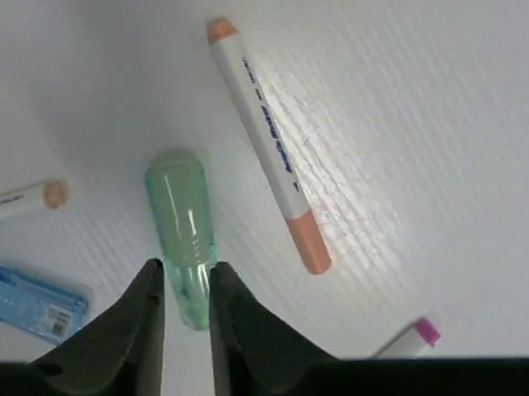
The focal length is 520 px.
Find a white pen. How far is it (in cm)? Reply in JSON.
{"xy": [226, 44], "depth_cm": 22.2}
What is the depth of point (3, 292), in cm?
25.0
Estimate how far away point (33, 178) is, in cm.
24.6
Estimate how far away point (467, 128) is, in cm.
23.2
